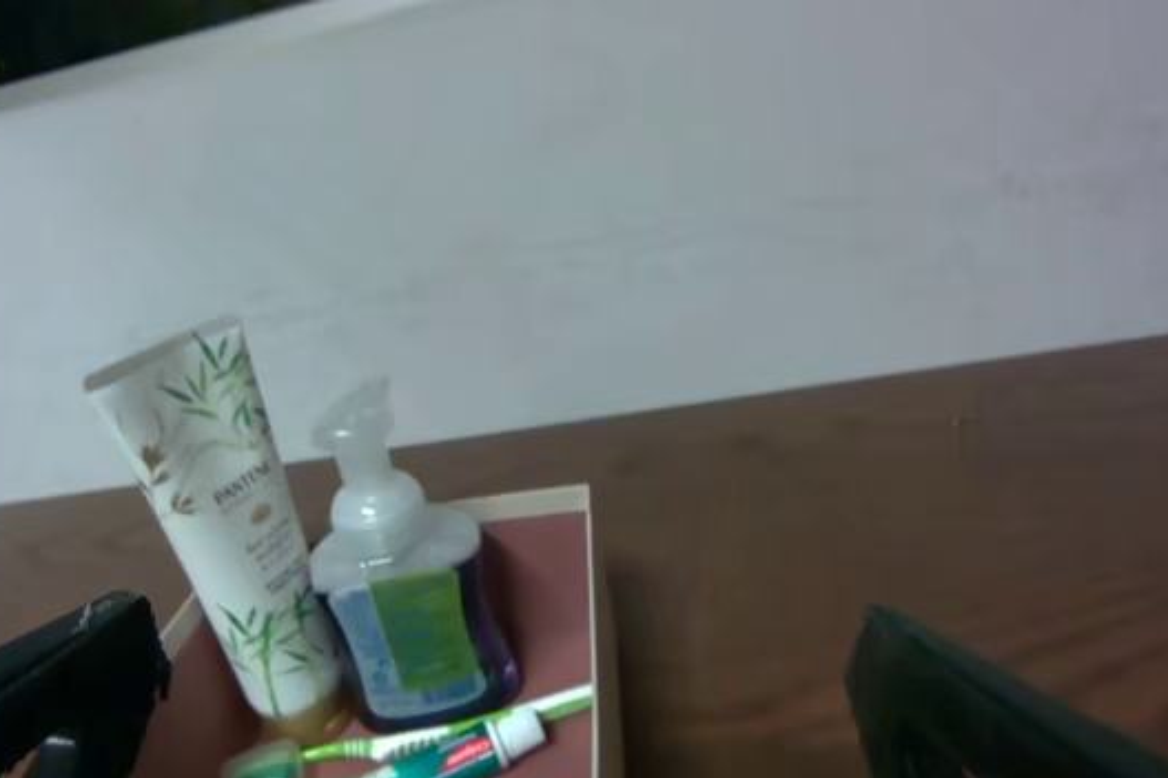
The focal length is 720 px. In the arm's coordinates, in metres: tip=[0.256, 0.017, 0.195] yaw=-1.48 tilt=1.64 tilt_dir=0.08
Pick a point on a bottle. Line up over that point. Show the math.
Bottle: at (395, 564)
Spot straight below the gripper: below the picture
Offset right in the picture ≈ -0.071 m
Offset up in the picture ≈ 0.183 m
Picture right, in the arm's axes = (cos(yaw), sin(yaw)) = (cos(-1.48), sin(-1.48)) = (0.091, -0.996)
Picture up, in the arm's axes = (-sin(yaw), cos(yaw)) = (0.996, 0.091)
Move = offset right · picture right + offset up · picture up = -0.071 · (0.091, -0.996) + 0.183 · (0.996, 0.091) = (0.176, 0.087) m
Goal = tip + move = (0.256, 0.017) + (0.176, 0.087) = (0.432, 0.104) m
Distance to move = √(0.176² + 0.087²) = 0.196 m
Lined up already (within 0.02 m)? 0.196 ≥ 0.02, so no
